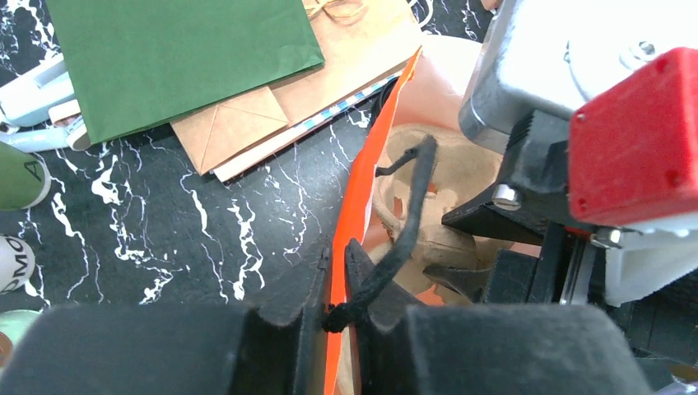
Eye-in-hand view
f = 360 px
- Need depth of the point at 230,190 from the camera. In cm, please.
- From where the picture was taken, the point at 230,190 is about 42.4 cm away.
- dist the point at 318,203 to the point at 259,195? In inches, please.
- Going straight from the point at 318,203 to the point at 259,195 covers 2.8 in.
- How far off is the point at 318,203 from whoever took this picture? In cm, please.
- In camera coordinates, the point at 318,203 has a depth of 43.5 cm.
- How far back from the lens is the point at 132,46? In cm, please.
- The distance from the camera to the point at 132,46 is 38.7 cm.
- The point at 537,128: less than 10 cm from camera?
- yes
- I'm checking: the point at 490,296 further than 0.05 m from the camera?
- yes
